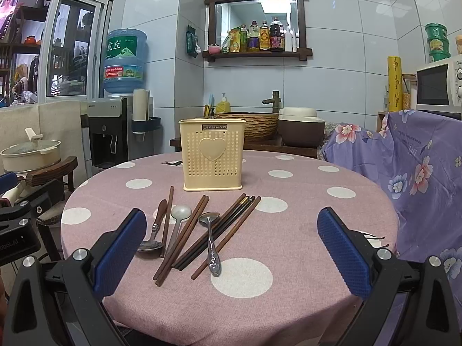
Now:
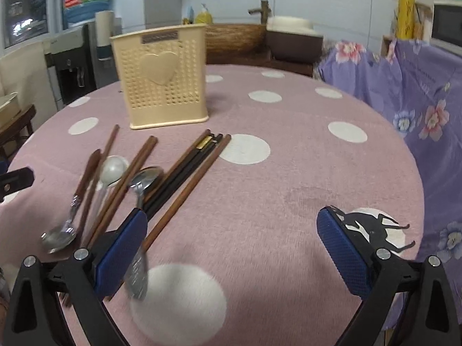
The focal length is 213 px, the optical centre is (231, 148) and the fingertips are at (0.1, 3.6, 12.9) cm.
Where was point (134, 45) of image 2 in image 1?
[197, 130]
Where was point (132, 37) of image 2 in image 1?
[196, 124]
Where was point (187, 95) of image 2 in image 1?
[229, 170]
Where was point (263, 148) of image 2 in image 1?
[283, 204]
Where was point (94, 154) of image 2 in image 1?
[163, 202]
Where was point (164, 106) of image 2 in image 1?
[212, 176]
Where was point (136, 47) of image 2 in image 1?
[198, 132]
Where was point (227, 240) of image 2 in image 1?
[267, 247]
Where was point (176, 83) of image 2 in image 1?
[223, 160]
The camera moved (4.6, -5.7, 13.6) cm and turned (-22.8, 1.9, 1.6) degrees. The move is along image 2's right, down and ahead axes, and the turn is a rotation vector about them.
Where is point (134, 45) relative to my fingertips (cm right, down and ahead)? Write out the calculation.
In image 1: (197, 130)
Lens distortion: too large to triangulate
Depth by eye ≈ 25.1 cm
Right of the camera ≈ -13.5 cm
Down from the camera ≈ -14.4 cm
Offset = (right, down, depth) - fingertips = (-13.5, -14.4, 25.1) - (0.1, 3.6, 12.9) = (-13.6, -18.0, 12.2) cm
If I closed now, would that point be between the fingertips? no
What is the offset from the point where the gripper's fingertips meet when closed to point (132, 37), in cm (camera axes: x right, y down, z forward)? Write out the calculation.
In image 1: (196, 124)
Lens distortion: too large to triangulate
Depth by eye ≈ 24.2 cm
Right of the camera ≈ -13.6 cm
Down from the camera ≈ -15.4 cm
Offset = (right, down, depth) - fingertips = (-13.6, -15.4, 24.2) - (0.1, 3.6, 12.9) = (-13.7, -19.0, 11.3) cm
If I closed now, would that point be between the fingertips? no
